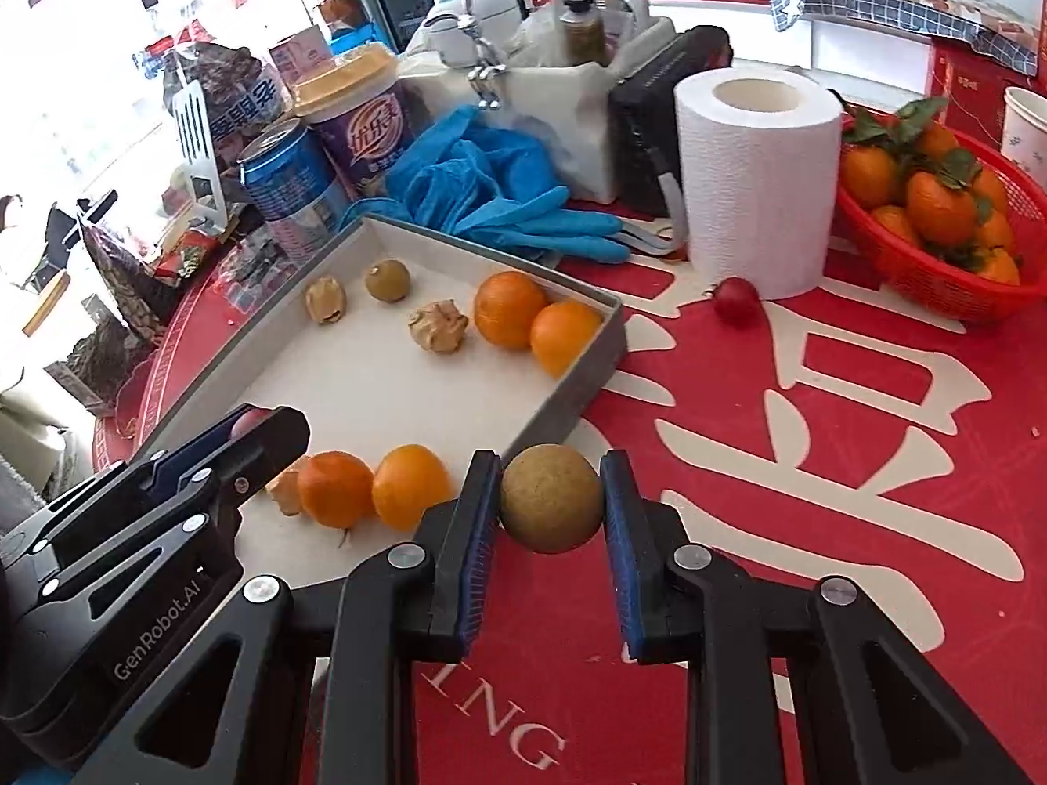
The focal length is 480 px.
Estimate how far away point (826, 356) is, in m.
0.202
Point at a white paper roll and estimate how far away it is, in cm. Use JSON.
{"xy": [758, 189], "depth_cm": 18.5}
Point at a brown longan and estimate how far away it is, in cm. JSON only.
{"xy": [550, 499], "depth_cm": 10.1}
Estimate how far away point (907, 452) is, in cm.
16.1
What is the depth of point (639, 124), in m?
0.241
